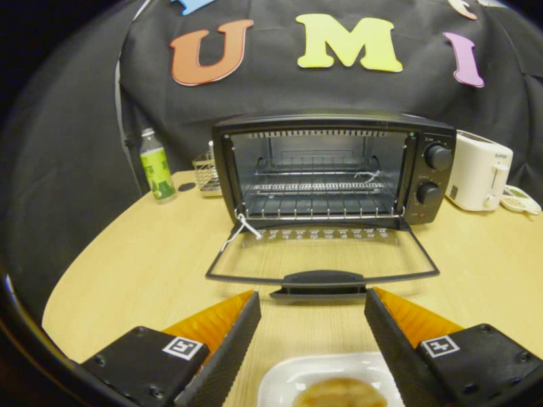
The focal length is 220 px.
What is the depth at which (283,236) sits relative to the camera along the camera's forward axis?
34.2 cm

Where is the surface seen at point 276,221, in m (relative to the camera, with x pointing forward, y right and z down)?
(0.336, 0.007, 0.032)

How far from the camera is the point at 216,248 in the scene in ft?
1.07

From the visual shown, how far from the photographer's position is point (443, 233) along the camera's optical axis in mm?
268

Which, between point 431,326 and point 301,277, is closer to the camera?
point 431,326

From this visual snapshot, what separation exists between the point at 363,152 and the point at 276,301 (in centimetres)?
40.9

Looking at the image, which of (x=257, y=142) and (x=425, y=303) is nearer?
(x=425, y=303)

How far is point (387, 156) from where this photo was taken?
1.041 ft

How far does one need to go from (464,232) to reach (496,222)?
11.3 centimetres

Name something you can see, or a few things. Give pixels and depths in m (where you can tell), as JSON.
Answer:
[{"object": "white toaster", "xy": [478, 170], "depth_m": 0.248}, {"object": "small wire basket", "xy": [205, 172]}, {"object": "round browned pancake-like food", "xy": [339, 404]}, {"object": "green-labelled bottle", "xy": [156, 165], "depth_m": 0.457}, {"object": "black toaster oven", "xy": [335, 168], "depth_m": 0.454}, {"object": "light wooden table", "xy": [503, 266]}]

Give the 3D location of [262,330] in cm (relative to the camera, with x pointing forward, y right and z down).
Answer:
(18.5, -1.7, 14.7)

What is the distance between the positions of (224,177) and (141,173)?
0.71 m

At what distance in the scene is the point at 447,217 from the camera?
30.2 centimetres

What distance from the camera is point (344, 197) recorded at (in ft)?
1.14

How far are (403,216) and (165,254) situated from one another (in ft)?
1.25

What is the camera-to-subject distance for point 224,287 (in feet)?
0.82

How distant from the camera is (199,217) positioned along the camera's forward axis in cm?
42.6

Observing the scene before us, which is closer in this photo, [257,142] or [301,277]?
[301,277]
